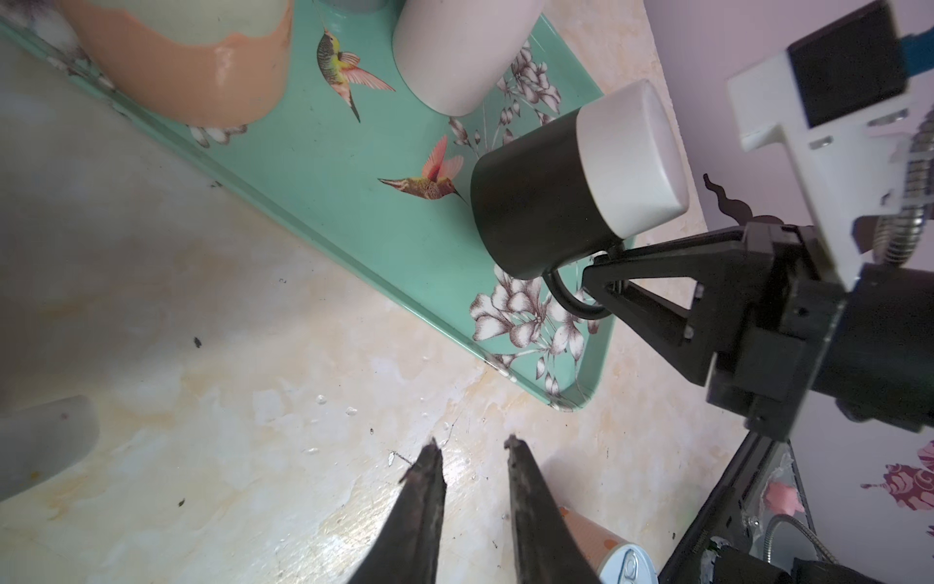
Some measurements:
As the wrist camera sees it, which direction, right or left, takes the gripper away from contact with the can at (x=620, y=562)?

Left

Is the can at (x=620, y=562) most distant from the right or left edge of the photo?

Left

